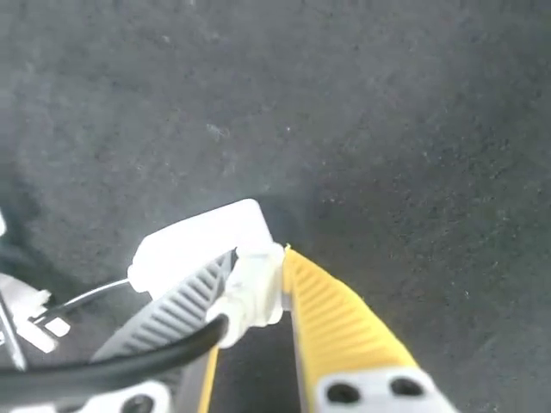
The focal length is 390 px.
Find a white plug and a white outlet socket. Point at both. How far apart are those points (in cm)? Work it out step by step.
White plug: at (251, 297), depth ≈ 10.7 cm
White outlet socket: at (194, 245), depth ≈ 13.7 cm
Offset across the image ≈ 2.4 cm
Depth offset = 13.7 - 10.7 = 3.0 cm
Straight-line distance = sqrt(offset across the image^2 + depth offset^2) = sqrt(2.4^2 + 3.0^2) = 3.8 cm
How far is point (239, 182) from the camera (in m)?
0.143
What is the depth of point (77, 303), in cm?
16.3
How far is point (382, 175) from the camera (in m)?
0.143
